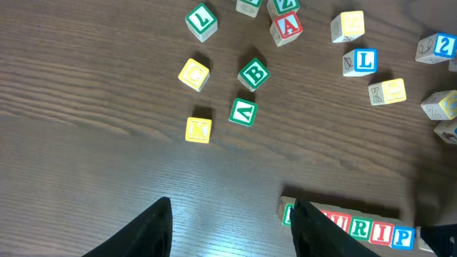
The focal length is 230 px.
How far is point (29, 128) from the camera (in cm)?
31.6
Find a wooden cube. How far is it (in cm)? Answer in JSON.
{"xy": [348, 23], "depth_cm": 29.7}
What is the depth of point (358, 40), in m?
0.329
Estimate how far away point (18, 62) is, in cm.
31.2
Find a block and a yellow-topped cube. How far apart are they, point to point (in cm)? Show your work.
Block: at (201, 18), depth: about 29.0 cm
Yellow-topped cube: at (194, 75), depth: about 29.2 cm
Offset in the image plane: about 7.1 cm
Depth offset = 29.2 - 29.0 = 0.2 cm
Total distance = sqrt(offset in the image plane^2 + depth offset^2) = sqrt(7.1^2 + 0.2^2) = 7.1 cm
